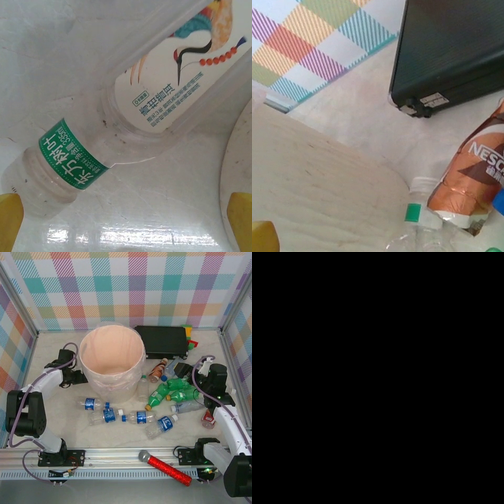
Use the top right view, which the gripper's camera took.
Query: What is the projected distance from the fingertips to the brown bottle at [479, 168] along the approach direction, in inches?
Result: 5.9 inches
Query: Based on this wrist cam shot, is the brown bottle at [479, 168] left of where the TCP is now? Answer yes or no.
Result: no
